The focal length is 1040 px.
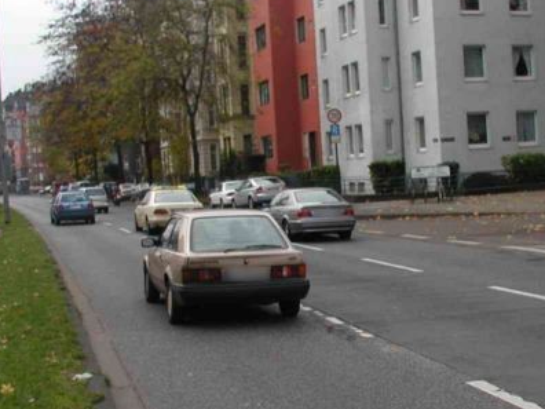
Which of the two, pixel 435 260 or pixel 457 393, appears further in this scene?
pixel 435 260

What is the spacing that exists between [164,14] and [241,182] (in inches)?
512

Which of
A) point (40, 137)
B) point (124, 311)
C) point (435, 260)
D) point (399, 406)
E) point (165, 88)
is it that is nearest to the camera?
point (399, 406)

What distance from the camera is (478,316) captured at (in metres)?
11.7

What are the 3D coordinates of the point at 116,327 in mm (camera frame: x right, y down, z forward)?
(-1885, 1489, 12879)

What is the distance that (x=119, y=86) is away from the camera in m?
60.2

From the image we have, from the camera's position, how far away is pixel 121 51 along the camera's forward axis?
62038 mm

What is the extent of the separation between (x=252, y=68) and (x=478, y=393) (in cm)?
6335

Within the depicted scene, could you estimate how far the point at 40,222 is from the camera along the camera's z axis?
50.1 metres

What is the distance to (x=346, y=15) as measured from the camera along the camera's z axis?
55726 millimetres

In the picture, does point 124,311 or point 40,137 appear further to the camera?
point 40,137

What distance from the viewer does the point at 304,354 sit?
398 inches

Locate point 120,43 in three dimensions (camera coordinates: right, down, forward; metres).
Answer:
(-8.92, -9.51, 62.78)

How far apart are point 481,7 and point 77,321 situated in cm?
3952

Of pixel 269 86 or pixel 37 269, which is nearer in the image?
pixel 37 269

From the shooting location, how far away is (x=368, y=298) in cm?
1419

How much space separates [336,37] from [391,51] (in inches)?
207

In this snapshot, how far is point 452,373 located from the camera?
8557 millimetres

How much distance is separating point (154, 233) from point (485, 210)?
409 inches

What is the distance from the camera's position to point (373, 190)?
4993cm

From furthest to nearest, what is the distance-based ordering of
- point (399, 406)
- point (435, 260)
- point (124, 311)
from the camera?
point (435, 260) > point (124, 311) > point (399, 406)

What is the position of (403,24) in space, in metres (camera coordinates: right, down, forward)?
(6.58, -9.04, 51.96)

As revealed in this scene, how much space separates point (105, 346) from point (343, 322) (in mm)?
2715
